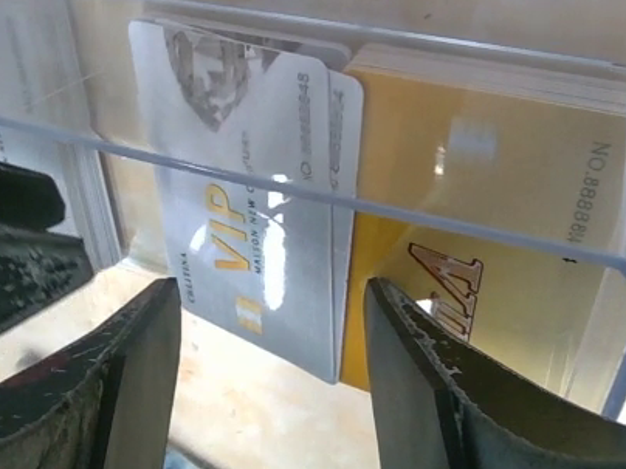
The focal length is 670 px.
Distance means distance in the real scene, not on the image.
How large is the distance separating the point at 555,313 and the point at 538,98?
45 millimetres

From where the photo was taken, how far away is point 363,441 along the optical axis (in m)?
0.22

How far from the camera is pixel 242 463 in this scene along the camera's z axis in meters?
0.26

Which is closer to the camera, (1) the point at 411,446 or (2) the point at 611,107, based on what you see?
(1) the point at 411,446

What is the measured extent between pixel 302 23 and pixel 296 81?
0.02 m

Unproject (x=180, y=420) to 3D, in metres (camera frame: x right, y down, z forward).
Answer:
(-0.051, 0.072, 0.261)

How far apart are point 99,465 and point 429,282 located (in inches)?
3.26

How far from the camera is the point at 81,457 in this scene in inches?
2.89

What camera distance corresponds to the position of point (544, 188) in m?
0.12

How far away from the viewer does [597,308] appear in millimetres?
137

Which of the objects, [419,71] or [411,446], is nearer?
[411,446]

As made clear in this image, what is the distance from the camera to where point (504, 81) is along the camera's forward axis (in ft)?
0.41

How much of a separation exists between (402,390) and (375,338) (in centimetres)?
3.0

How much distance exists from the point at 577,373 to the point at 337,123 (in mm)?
73

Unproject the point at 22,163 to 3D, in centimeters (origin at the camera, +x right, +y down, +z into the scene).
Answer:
(-8.4, -2.1, 18.9)

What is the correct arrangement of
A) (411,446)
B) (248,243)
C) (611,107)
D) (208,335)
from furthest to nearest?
(208,335), (248,243), (611,107), (411,446)

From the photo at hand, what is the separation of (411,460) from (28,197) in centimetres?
11.8

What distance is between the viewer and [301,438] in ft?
0.77

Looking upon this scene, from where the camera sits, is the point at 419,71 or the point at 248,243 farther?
the point at 248,243

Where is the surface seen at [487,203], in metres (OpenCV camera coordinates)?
(0.033, -0.006, 0.128)

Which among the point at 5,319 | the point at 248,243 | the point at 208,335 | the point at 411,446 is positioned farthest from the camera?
the point at 208,335

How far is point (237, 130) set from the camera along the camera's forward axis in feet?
0.49

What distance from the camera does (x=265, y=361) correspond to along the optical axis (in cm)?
21.8
